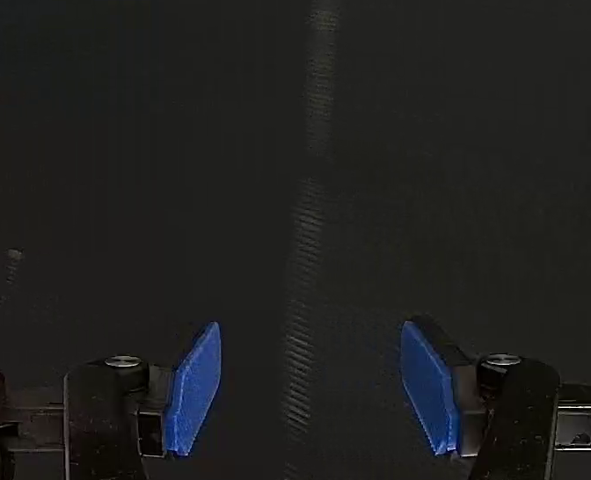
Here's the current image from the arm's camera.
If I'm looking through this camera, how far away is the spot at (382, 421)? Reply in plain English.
The distance between the lens and the spot at (382, 421) is 280 mm.
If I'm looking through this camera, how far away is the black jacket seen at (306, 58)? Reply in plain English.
The distance between the lens and the black jacket seen at (306, 58) is 348 mm.
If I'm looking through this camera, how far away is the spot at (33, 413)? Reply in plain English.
The distance between the lens and the spot at (33, 413) is 84 mm.
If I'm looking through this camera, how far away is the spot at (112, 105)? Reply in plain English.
The distance between the lens and the spot at (112, 105) is 343 mm.
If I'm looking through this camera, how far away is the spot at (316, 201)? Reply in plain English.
The distance between the lens and the spot at (316, 201) is 318 mm.
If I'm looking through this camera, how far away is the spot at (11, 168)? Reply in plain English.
The distance between the lens and the spot at (11, 168) is 332 mm.
